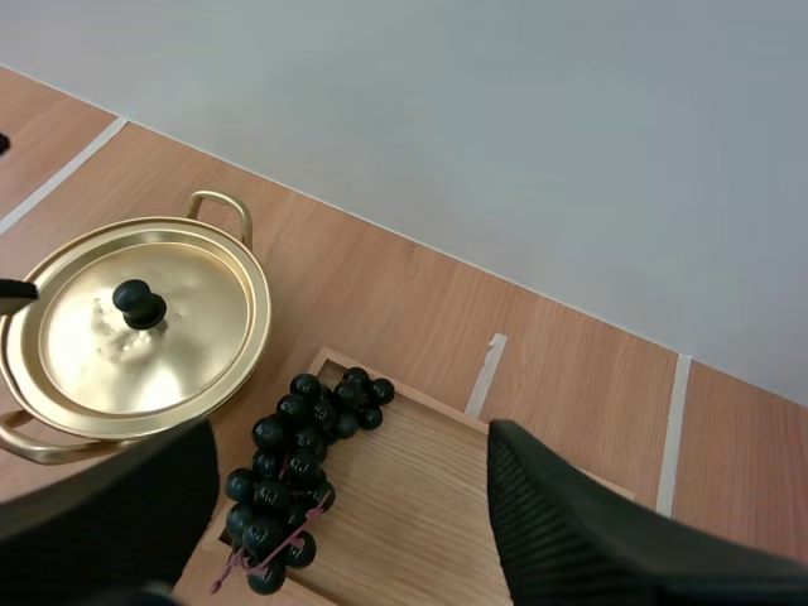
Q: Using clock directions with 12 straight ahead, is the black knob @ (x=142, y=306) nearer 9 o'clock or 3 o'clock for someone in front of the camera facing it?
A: 3 o'clock
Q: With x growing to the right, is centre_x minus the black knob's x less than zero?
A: No
